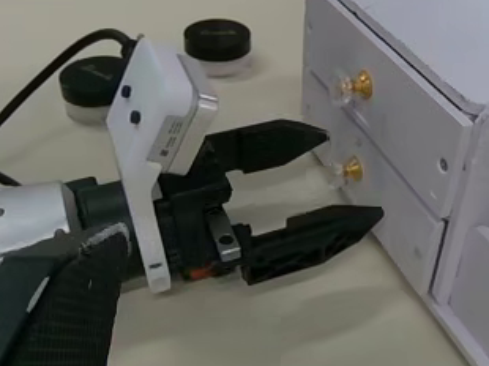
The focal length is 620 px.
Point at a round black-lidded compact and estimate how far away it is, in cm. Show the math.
Pixel: (215, 41)
Edge pixels: (185, 48), (251, 48)
Apparent span = 251 - 185 = 66 px
Physical span ~ 5.0 cm
Distance = focal length * physical span / apparent span = 620 * 5.0 / 66 = 47.0 cm
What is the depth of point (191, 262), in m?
0.28
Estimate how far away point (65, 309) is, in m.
0.07
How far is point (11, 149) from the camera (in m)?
0.40
